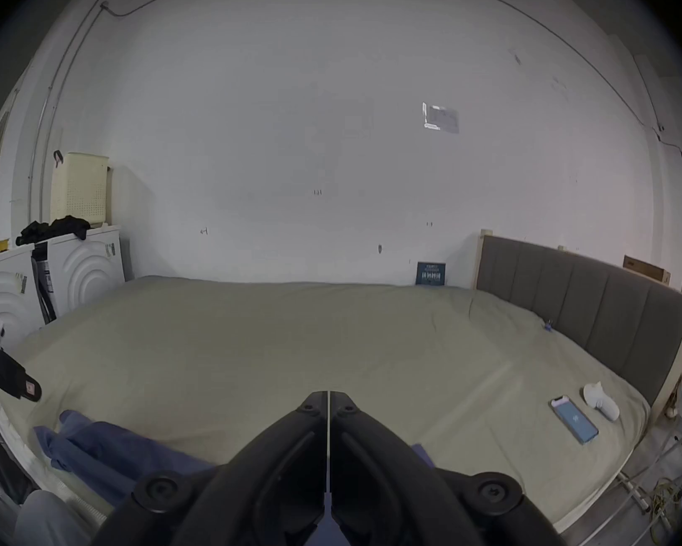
In this image, the depth of pixel 365,274 is roughly 128.4 centimetres.
In this image, the depth of pixel 365,242 is roughly 124.7 centimetres.
In this image, the depth of pixel 349,178 is roughly 117.1 centimetres.
In this image, the depth of pixel 202,181 is roughly 112.5 centimetres.
